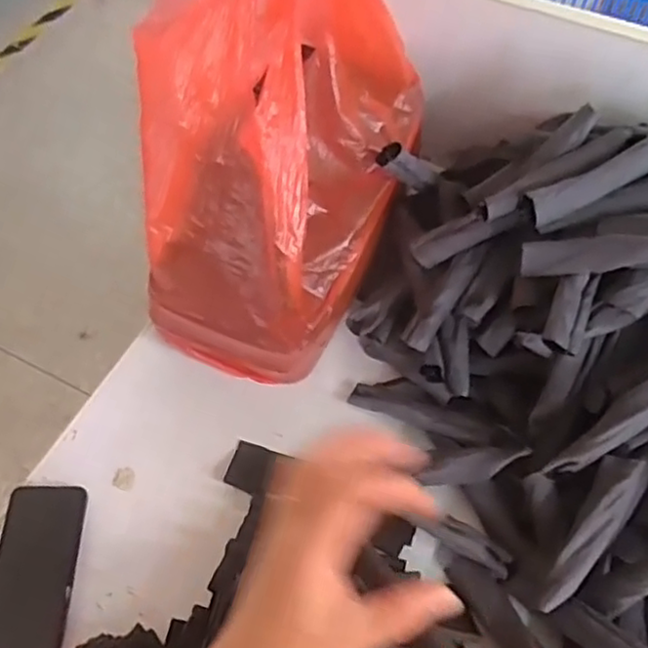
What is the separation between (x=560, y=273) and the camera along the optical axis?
62.9 cm

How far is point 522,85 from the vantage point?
0.82 m

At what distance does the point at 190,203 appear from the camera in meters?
0.64

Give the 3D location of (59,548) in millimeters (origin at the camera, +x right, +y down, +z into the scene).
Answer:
(-258, 218, 634)

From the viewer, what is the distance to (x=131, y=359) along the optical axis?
2.477ft

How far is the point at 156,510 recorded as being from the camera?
27.08 inches

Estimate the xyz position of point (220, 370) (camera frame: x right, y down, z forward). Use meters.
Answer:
(-0.118, 0.052, 0.755)

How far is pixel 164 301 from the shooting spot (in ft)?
2.31

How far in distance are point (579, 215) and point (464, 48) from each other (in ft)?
1.01

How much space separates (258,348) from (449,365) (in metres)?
0.20

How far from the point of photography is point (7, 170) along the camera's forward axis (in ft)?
6.90

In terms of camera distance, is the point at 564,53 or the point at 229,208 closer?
the point at 229,208

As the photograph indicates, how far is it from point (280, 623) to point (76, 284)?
5.675 ft

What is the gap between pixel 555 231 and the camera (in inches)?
25.90

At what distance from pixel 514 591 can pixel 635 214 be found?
360mm

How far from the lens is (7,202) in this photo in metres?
1.96

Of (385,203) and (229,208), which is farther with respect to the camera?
(385,203)

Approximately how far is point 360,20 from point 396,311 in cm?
29.7

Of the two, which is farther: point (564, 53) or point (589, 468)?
point (564, 53)

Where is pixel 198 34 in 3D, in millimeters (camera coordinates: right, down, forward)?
(-103, -234, 553)

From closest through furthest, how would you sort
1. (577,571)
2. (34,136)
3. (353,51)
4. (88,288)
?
(577,571) < (353,51) < (88,288) < (34,136)

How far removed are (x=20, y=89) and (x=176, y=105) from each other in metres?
1.95

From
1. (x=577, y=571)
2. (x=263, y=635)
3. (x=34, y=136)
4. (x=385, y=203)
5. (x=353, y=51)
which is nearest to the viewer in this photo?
(x=263, y=635)
